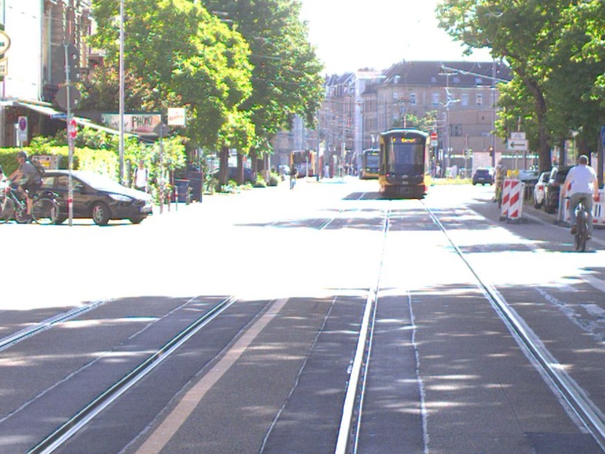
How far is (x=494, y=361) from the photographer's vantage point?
1913 centimetres

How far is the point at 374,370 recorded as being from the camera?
17.9m

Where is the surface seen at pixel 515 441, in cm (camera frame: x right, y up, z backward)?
(119, -120, -1335)

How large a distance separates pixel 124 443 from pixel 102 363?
5.05 m

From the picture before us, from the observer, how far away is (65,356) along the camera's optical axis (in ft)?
61.9

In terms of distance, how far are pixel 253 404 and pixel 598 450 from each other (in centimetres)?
300

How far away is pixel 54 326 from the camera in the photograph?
22.4 meters

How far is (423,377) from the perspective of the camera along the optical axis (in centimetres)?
1732

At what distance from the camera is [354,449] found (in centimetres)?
1288

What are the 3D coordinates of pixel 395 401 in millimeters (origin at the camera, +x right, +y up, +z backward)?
(606, -1130, -15584)

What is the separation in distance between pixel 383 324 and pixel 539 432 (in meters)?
9.55

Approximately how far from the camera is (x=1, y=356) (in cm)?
1898

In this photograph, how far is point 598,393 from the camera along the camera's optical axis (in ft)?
53.7

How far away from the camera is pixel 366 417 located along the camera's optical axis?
1453cm

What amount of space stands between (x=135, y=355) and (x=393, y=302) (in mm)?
8854

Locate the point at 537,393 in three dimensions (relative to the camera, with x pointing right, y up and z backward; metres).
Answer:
(1.59, -1.13, -16.21)

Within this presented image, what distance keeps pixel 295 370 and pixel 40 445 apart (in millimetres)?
4948
